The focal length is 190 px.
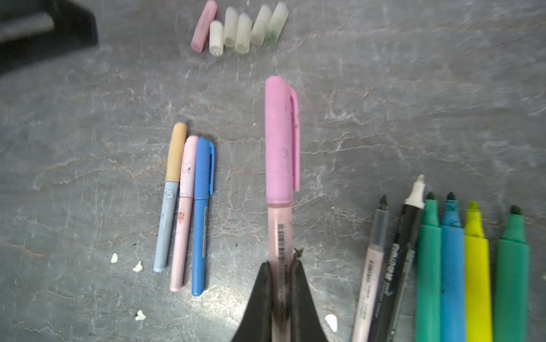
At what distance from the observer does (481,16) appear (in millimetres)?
188

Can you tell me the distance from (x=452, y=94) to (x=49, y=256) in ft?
1.441

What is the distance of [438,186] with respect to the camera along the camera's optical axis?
167 mm

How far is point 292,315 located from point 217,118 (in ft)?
0.618

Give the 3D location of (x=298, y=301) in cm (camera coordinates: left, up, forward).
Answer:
(-0.6, -4.4, 6.6)

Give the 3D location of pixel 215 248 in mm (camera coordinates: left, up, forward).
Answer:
(62, -75, 184)

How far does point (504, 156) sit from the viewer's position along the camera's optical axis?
0.163m

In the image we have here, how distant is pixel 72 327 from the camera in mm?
192

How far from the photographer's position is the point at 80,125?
237 mm

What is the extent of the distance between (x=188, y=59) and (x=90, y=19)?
0.153 m

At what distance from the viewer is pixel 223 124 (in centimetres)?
20.8

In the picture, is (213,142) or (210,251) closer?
(210,251)

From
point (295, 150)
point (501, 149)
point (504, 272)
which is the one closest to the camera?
point (295, 150)

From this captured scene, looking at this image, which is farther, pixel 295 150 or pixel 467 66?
pixel 467 66

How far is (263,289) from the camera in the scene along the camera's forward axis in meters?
0.075

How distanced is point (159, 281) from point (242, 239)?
0.091 m

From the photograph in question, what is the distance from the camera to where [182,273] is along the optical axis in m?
0.181
